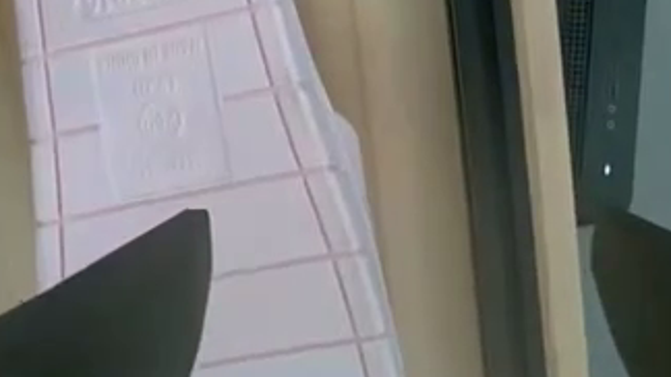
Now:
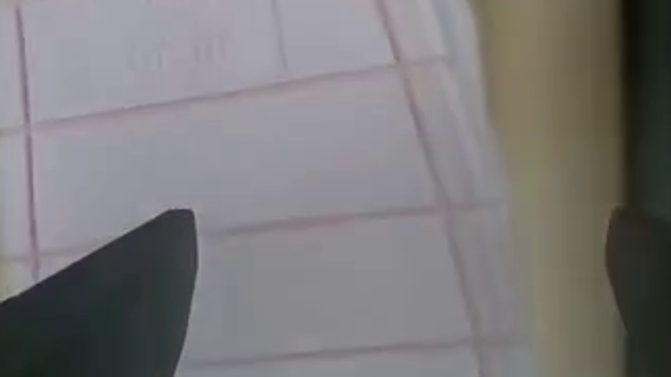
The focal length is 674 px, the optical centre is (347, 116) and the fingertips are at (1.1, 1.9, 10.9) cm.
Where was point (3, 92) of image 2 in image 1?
[45, 197]
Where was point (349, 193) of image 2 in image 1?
[272, 252]
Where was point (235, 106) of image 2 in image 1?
[196, 200]
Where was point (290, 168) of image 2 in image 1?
[234, 239]
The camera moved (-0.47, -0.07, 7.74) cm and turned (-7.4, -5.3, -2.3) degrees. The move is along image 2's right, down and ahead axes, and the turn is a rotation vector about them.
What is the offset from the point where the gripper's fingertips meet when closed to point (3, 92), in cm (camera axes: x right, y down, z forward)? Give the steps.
Same point in image 1: (45, 197)
Lens distortion: small
Corrected for the turn = (45, 197) rotated by (7.4, 5.3, 2.3) degrees = (118, 98)
Shift in x = 118 − 3 = 115 px
Pixels from centre = 118 − 347 = -229 px
Depth = (focal length × move right − pixels from centre × move ahead) / shift = (674 × (-0.47) − (-229) × 7.74) / 115 = (-316.78 − (-1772.46)) / 115 = 1455.68 / 115 = 12.7 cm
Right of the camera = (x − centre x) × depth / focal length = (3 − 347) × 12.7 / 674 = -6.5 cm
Down from the camera = (y − centre y) × depth / focal length = (92 − 116) × 12.7 / 674 = -0.5 cm
Offset = (right, down, depth) − fingertips = (-6.5, -0.5, 12.7) − (1.1, 1.9, 10.9) = (-7.6, -2.4, 1.8) cm
Between the fingers? no
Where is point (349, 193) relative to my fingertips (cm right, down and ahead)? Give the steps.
Same point in image 1: (272, 252)
Lens distortion: small
Corrected for the turn = (272, 252) rotated by (7.4, 5.3, 2.3) degrees = (332, 161)
Shift in y = 161 − 193 = -32 px
Pixels from centre = 161 − 116 = 45 px
Depth = (focal length × move down − pixels from centre × move ahead) / shift = (674 × (-0.07) − 45 × 7.74) / (-32) = (-47.18 − 348.3) / (-32) = -395.48 / (-32) = 12.4 cm
Right of the camera = (x − centre x) × depth / focal length = (349 − 347) × 12.4 / 674 = 0.0 cm
Down from the camera = (y − centre y) × depth / focal length = (193 − 116) × 12.4 / 674 = 1.4 cm
Offset = (right, down, depth) − fingertips = (0.0, 1.4, 12.4) − (1.1, 1.9, 10.9) = (-1.1, -0.5, 1.5) cm
Between the fingers? maybe
